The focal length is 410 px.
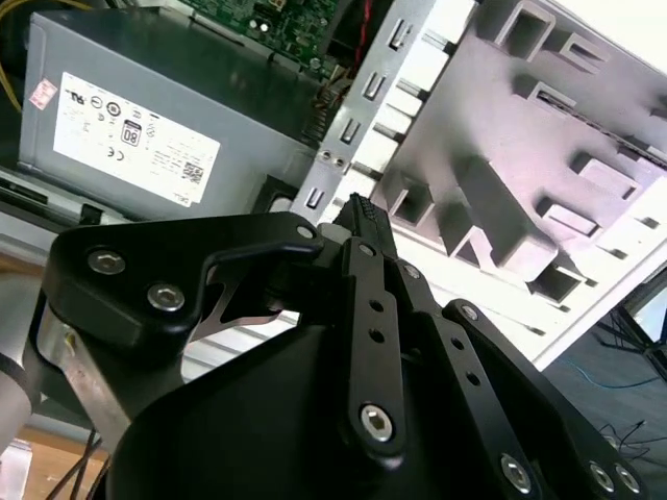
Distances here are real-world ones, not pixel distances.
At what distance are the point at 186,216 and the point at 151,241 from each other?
147 millimetres

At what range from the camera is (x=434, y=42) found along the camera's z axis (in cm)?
31.9

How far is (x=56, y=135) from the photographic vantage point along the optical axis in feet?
0.677

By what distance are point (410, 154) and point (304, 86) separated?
0.111 metres

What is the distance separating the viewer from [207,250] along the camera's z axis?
0.092 m

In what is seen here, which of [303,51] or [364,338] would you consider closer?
[364,338]

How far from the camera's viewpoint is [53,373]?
0.276ft

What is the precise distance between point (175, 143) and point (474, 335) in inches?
6.62

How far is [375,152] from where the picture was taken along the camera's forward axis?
36.7 cm

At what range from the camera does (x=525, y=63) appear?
317 mm

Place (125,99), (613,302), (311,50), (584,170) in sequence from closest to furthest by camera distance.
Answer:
(125,99)
(311,50)
(584,170)
(613,302)

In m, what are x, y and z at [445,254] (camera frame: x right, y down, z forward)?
(0.115, 0.008, 0.418)

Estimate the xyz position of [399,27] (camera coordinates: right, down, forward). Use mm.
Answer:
(27, -87, 162)

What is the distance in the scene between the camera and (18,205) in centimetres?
21.7

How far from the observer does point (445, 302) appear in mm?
449

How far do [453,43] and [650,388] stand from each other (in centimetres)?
205.8

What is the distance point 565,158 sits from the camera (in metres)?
0.354

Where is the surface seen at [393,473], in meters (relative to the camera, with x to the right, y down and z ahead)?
(0.010, 0.036, 0.066)

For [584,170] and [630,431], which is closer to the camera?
[584,170]

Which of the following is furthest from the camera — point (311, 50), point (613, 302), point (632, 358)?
point (632, 358)

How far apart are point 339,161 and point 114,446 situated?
0.152 meters

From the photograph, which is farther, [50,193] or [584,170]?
[584,170]

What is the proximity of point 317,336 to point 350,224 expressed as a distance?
0.066m
